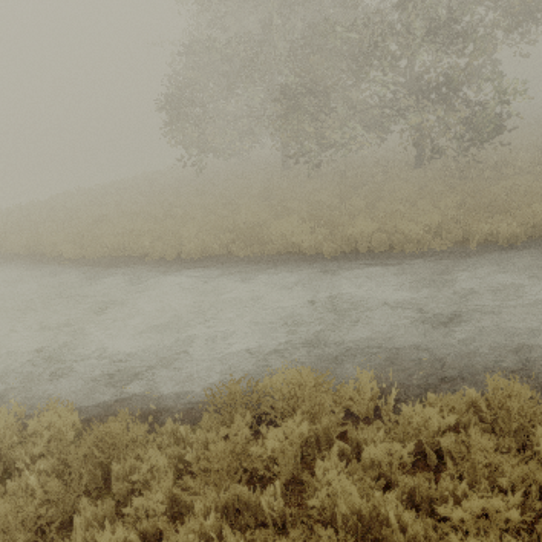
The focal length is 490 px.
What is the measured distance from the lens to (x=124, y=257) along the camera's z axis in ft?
46.8

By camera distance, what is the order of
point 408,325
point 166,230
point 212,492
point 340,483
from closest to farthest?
point 340,483 → point 212,492 → point 408,325 → point 166,230

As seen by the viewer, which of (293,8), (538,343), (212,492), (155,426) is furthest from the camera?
(293,8)

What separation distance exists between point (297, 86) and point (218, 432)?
14779 mm

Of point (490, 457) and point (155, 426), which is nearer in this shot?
point (490, 457)

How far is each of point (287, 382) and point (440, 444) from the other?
1.67m

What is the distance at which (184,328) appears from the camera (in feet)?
29.4

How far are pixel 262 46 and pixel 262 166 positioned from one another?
947cm

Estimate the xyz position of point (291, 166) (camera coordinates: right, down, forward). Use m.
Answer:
(0.96, -5.56, 27.56)

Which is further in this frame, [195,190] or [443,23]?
[195,190]

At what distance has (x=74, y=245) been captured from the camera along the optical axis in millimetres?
14821

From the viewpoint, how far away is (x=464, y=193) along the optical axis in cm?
1439

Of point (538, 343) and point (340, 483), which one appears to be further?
point (538, 343)

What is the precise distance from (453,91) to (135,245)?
10.6 m

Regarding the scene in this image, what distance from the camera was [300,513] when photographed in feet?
13.9

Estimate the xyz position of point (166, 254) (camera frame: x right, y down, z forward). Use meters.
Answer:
(-2.89, -0.40, 13.16)

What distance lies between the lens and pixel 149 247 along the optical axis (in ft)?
45.9

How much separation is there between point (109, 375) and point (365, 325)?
13.9 ft

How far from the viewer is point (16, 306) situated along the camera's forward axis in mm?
11373

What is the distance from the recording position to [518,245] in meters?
11.2

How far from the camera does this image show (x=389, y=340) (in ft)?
24.9

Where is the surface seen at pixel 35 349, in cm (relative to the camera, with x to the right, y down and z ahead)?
(-444, 149, 870)

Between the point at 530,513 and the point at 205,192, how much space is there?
1932 cm
